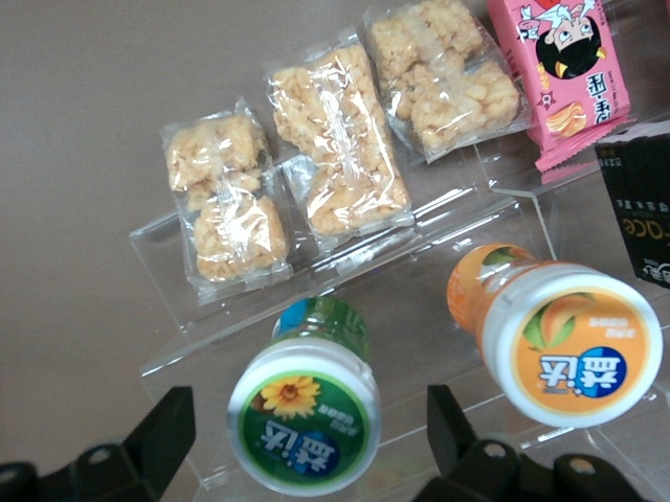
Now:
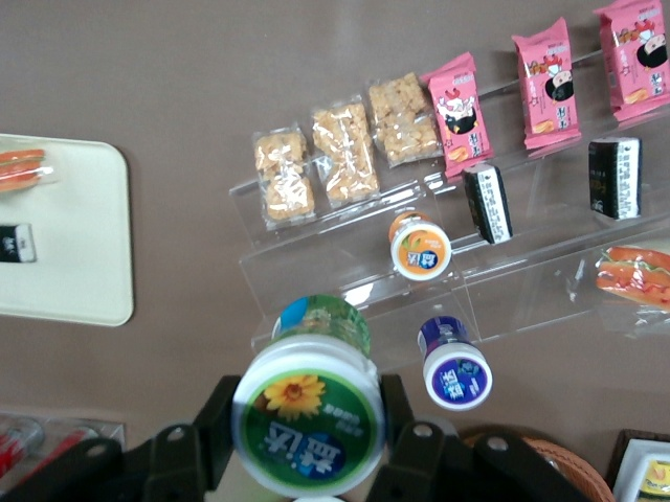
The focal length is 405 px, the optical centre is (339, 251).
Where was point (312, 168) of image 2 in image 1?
[278, 181]
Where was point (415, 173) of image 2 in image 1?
[468, 171]
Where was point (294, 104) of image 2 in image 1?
[238, 72]
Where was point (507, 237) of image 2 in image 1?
out of view
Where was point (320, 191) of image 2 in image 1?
[297, 221]
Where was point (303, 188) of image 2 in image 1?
[261, 218]
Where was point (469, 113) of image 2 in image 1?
[586, 33]
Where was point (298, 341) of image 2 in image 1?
moved
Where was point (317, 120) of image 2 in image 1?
[280, 87]
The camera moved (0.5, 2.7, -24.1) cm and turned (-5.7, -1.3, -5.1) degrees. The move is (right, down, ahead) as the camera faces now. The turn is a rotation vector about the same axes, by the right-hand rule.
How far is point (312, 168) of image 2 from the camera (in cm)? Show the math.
Match in image 1: (278, 181)
Lens distortion: small
Without the rotation = (278, 181) rotated by (5.7, 1.3, 5.1) degrees = (294, 134)
Parallax in y = 134 - 168 = -34 px
Pixels from centre = 134 - 251 = -117 px
Depth = (focal length * move down - pixels from centre * move ahead) / parallax = (405 * 2.7 - (-117) * (-24.1)) / (-34) = (1093.5 - 2819.7) / (-34) = -1726.2 / (-34) = 50.8 cm
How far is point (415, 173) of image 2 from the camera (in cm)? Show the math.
Match in image 1: (468, 171)
Lens distortion: small
Without the rotation = (468, 171) rotated by (5.7, 1.3, 5.1) degrees = (490, 140)
Parallax in x = 490 - 415 = 75 px
Pixels from centre = 490 - 339 = 151 px
Depth = (focal length * move right - pixels from centre * move ahead) / parallax = (405 * 0.5 - 151 * (-24.1)) / 75 = (202.5 - (-3639.1)) / 75 = 3841.6 / 75 = 51.2 cm
